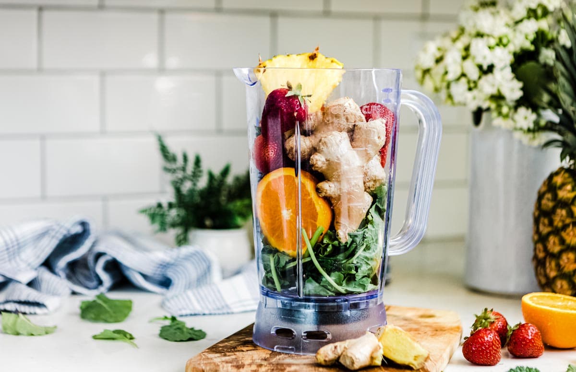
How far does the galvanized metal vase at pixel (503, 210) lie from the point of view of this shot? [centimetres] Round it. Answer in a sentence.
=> In this image, the depth of the galvanized metal vase at pixel (503, 210) is roughly 113 centimetres.
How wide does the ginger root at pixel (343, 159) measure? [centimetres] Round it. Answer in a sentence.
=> Measured across, the ginger root at pixel (343, 159) comes to 7 centimetres.
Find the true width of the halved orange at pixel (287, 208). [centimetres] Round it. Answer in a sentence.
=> The true width of the halved orange at pixel (287, 208) is 8 centimetres.
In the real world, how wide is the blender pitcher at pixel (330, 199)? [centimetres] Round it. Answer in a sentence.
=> The real width of the blender pitcher at pixel (330, 199) is roughly 15 centimetres.
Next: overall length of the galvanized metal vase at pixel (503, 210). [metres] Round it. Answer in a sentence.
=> The estimate for the length of the galvanized metal vase at pixel (503, 210) is 0.18 metres.
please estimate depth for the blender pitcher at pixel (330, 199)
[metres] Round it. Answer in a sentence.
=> The blender pitcher at pixel (330, 199) appears at a camera distance of 0.85 metres.
